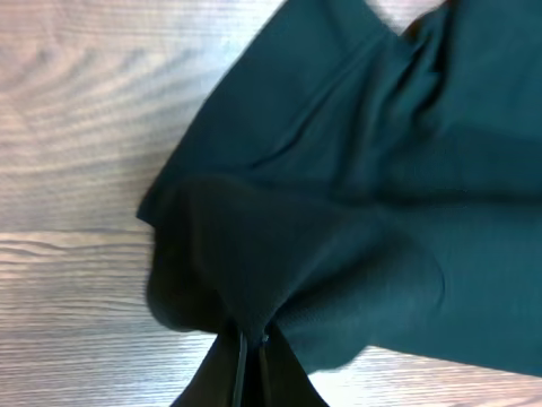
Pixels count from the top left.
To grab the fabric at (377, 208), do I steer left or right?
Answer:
Right
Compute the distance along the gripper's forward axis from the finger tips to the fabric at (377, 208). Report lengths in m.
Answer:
0.168 meters
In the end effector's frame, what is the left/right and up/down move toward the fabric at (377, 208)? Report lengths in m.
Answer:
Right: 0.090 meters, down: 0.048 meters
